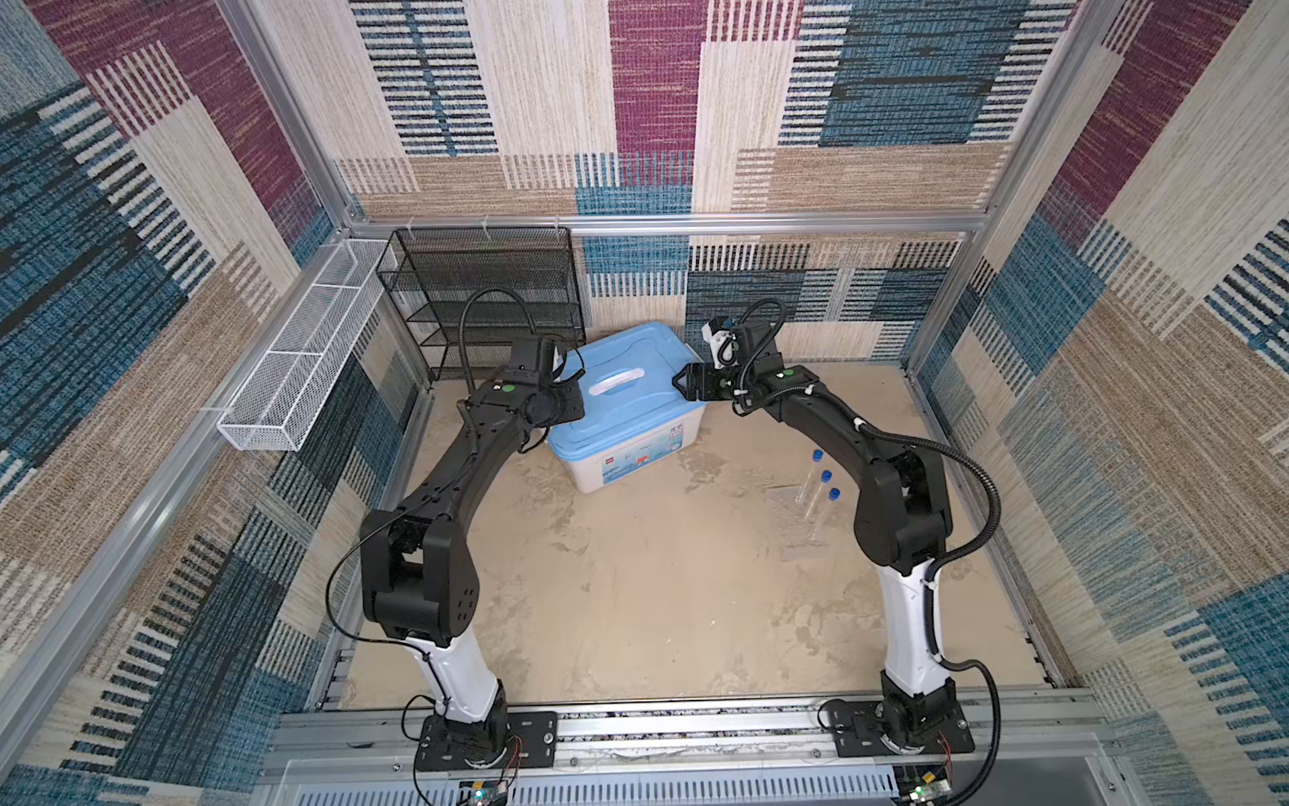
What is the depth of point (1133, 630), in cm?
71.2
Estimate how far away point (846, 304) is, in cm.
116.8
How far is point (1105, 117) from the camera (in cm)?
74.5
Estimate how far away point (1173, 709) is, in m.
0.660
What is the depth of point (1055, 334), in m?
0.842
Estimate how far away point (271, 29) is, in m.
0.736
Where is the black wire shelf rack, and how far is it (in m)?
(471, 293), 0.726 m
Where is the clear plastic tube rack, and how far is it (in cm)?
(801, 524), 92.7 cm
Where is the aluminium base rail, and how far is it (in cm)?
(761, 757), 73.0 cm
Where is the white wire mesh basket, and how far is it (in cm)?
(282, 401), 71.8 cm
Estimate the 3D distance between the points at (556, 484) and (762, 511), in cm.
41.2
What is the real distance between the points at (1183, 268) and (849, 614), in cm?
65.4
